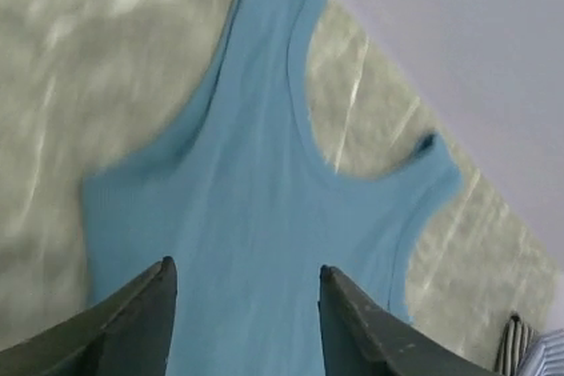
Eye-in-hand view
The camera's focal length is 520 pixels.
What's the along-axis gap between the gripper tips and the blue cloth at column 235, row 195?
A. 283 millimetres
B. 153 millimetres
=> B
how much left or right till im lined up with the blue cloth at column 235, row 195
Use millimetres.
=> Left by 18 millimetres.
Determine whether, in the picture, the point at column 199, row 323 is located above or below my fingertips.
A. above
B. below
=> B
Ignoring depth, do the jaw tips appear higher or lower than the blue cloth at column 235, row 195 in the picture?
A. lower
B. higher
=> A
